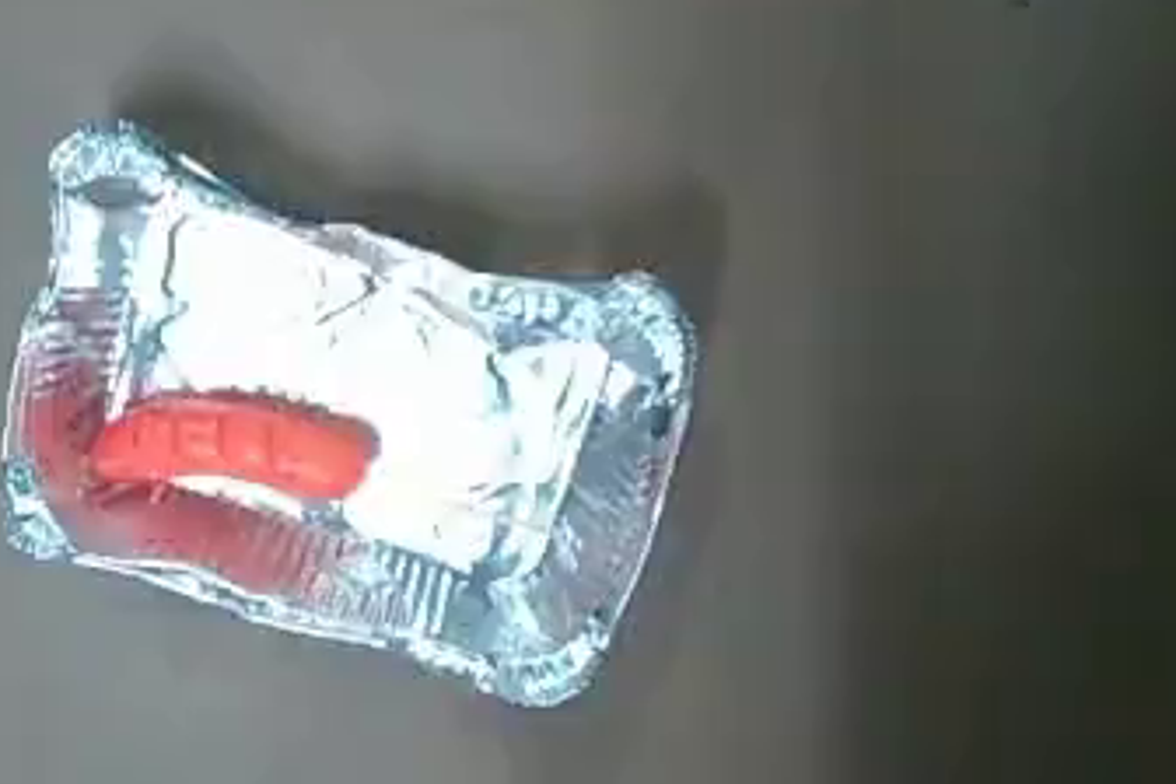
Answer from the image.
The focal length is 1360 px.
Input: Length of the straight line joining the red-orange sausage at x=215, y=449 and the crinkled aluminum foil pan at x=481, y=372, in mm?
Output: Best guess: 102 millimeters.
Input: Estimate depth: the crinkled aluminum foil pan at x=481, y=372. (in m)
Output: 0.471 meters or so.
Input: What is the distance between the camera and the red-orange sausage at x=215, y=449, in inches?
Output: It's about 19.5 inches away.
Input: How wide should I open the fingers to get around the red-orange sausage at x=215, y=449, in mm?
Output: Just about 32 millimeters.
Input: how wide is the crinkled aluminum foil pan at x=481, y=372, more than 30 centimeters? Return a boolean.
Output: False
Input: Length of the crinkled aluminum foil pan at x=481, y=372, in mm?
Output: It's 231 millimeters long.
